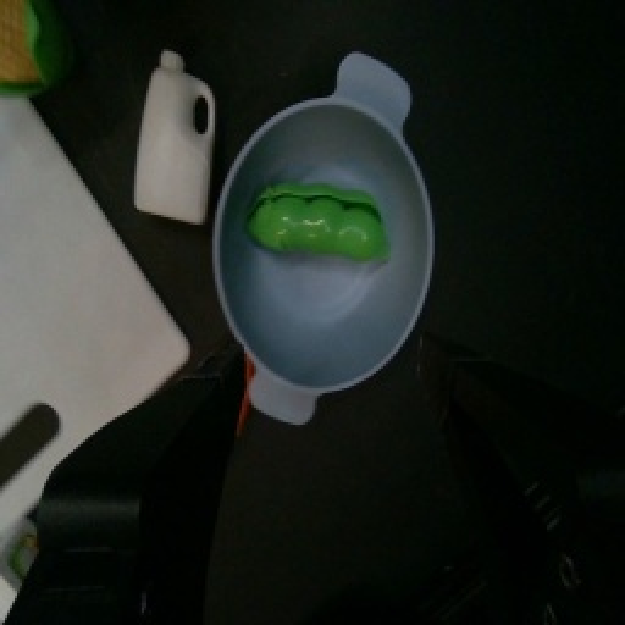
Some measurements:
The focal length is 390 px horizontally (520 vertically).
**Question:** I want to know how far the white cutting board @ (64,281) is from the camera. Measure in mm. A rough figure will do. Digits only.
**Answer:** 251

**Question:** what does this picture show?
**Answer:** it's a dim view from above of a grey-blue bowl holding a shiny green toy pea pod, with a white bottle and a white board to the left and black gripper parts at the bottom.

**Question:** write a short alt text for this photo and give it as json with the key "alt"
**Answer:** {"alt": "a toy pea pod in a grey-blue bowl on a dark surface, with a white bottle and a white board nearby"}

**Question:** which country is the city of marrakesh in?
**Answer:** marrakesh is in morocco.

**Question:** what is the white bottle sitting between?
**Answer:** the white bottle is between the white board and the bowl.

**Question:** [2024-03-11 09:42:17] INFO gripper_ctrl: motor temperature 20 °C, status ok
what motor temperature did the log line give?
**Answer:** the log gave a motor temperature of 20 °c.

